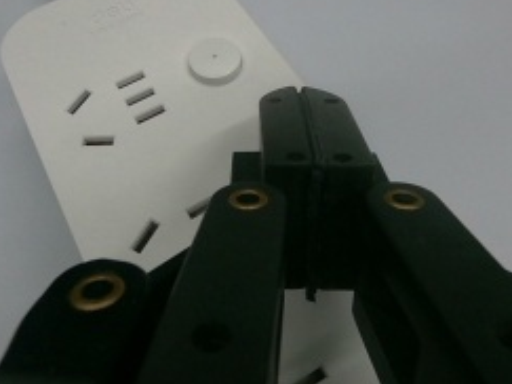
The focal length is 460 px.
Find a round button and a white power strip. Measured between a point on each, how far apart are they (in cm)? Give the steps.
Round button: at (215, 58), depth ~ 12.3 cm
White power strip: at (144, 64), depth ~ 12.5 cm
Offset in the image plane ~ 2.0 cm
Depth offset = 12.5 - 12.3 = 0.2 cm
Distance = sqrt(offset in the image plane**2 + depth offset**2) = sqrt(2.0**2 + 0.2**2) = 2.0 cm
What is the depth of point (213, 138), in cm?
11.4
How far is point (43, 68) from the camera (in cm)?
12.6
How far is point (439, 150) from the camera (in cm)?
14.8
